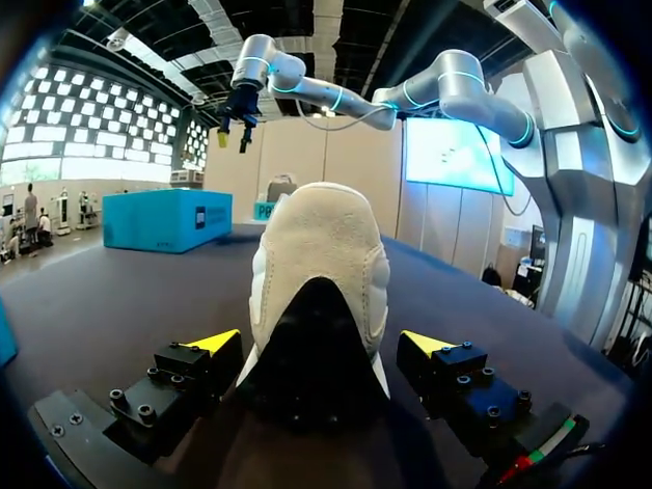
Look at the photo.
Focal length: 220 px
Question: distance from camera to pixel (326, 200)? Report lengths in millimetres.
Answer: 87 mm

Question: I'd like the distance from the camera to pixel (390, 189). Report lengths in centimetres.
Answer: 216.0 cm

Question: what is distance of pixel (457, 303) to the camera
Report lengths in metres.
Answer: 0.269 m

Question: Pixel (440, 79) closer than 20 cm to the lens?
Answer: Nope

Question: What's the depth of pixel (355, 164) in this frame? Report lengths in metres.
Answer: 2.183 m

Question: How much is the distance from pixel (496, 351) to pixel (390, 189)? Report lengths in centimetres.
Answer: 218.0 cm

